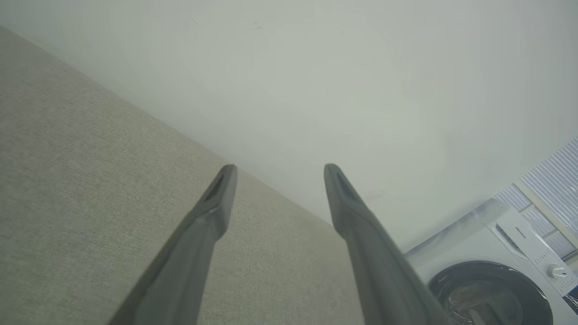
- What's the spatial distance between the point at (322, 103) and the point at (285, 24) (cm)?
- Approx. 23.0 cm.
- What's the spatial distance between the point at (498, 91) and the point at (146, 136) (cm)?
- Approx. 106.2 cm.
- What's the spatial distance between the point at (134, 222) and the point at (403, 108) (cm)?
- Approx. 75.3 cm.
